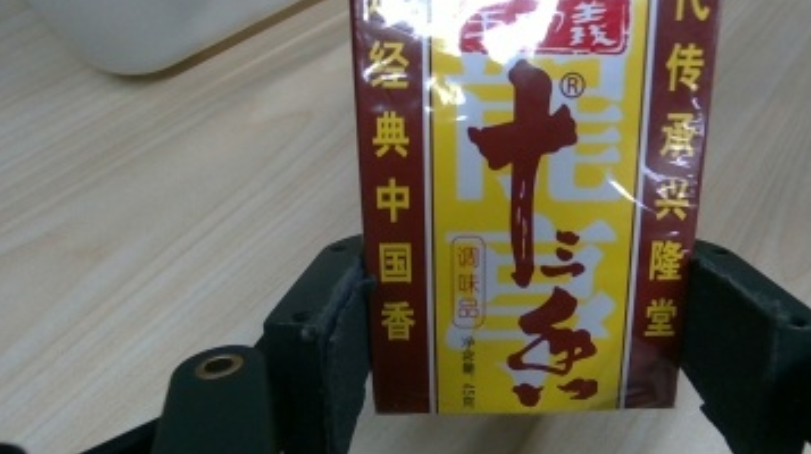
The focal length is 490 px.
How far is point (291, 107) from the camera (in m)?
0.18
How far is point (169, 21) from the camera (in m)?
0.17
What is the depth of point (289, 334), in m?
0.07
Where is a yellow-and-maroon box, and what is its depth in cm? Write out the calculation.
Pixel: (534, 66)
Edge pixels: (362, 189), (698, 189)
Size in pixels = 698 - 362 = 336 px
True size ~ 5.5 cm
Depth = focal length * true size / size in pixels = 490 * 5.5 / 336 = 8.0 cm
